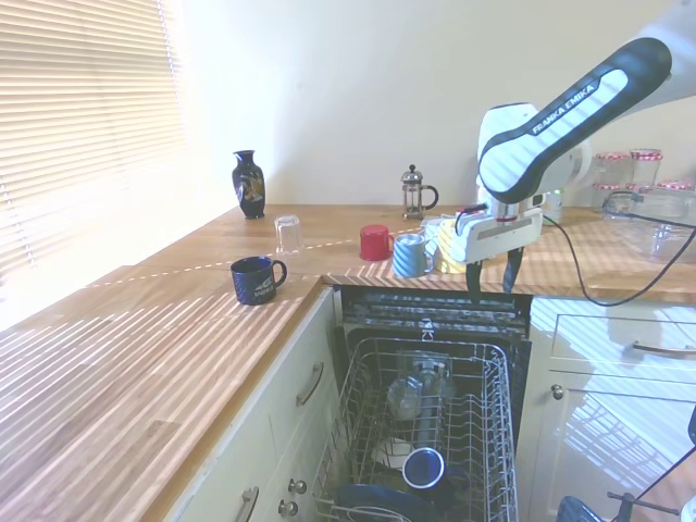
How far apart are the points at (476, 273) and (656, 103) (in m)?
0.373
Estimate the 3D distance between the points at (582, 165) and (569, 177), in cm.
2.7
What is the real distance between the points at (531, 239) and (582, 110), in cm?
34.2
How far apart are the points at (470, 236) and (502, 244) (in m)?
0.087
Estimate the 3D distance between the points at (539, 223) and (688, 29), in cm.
40.2
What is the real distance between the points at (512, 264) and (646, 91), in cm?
40.5
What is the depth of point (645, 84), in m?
0.464
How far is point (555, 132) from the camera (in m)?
0.539
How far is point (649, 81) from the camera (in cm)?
46.2
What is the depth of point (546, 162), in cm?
56.0
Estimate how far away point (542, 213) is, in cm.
79.9
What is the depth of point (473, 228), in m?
0.732
